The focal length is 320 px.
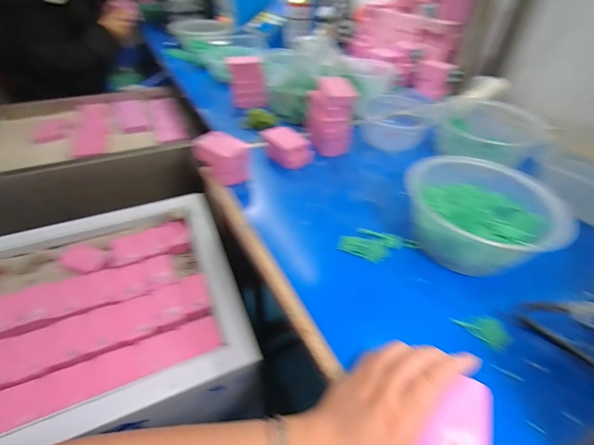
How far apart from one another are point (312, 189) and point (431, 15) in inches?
24.54

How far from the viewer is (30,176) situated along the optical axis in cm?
66.6

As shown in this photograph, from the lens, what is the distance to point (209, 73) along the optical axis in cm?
85.0

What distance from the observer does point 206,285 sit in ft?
1.818

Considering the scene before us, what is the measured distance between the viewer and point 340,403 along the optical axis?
0.801 ft

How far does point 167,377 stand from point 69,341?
17.0 centimetres

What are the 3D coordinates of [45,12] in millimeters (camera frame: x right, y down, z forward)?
(-668, -560, 873)

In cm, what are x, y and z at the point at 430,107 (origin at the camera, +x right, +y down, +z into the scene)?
(27.9, -24.0, 65.9)

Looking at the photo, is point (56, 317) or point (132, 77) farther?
point (132, 77)

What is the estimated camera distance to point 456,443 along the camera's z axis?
216 millimetres

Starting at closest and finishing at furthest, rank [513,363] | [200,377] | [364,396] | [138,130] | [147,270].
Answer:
1. [364,396]
2. [513,363]
3. [200,377]
4. [147,270]
5. [138,130]

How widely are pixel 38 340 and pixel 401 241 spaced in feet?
1.740

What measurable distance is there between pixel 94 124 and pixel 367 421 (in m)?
0.949

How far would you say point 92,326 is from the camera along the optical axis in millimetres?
498

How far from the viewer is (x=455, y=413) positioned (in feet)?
0.741

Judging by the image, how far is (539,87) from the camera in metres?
0.673

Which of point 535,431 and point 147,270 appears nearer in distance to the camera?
point 535,431

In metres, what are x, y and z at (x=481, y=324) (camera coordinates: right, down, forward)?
(0.185, 0.102, 0.318)

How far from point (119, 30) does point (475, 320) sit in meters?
1.242

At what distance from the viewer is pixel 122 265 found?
0.588 m

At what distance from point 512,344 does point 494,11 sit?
27.87 inches

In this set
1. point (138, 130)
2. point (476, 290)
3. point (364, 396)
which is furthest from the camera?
point (138, 130)

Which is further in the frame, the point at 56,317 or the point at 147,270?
the point at 147,270
